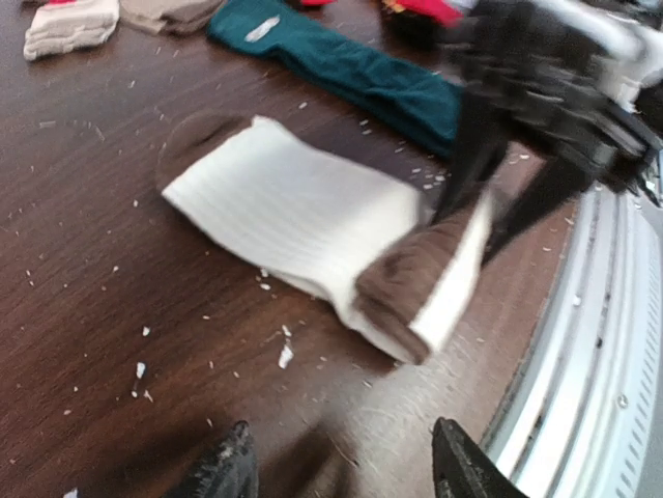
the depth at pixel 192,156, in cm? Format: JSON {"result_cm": 15.1}
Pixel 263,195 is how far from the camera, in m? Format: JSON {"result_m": 0.158}
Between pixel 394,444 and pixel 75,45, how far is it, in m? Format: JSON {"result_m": 0.331}
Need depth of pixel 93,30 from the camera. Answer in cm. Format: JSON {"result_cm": 18.2}
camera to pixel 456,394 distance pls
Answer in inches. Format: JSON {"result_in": 5.7}
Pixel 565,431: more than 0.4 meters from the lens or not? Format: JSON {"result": false}
